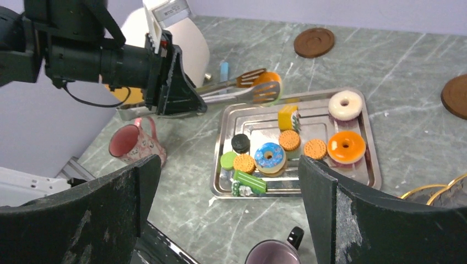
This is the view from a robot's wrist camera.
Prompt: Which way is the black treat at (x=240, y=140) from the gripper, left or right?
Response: Should be right.

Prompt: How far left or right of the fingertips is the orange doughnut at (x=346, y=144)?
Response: Roughly 22.1 centimeters right for the orange doughnut at (x=346, y=144).

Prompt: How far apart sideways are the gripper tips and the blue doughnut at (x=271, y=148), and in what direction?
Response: Should be 7.8 centimeters right.

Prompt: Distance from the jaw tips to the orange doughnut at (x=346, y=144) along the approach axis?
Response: Approx. 20.6 centimeters.

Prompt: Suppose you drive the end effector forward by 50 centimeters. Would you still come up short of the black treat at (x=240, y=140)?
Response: Nope.

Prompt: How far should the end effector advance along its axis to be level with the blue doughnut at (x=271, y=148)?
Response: 22.4 centimeters from the fingertips.

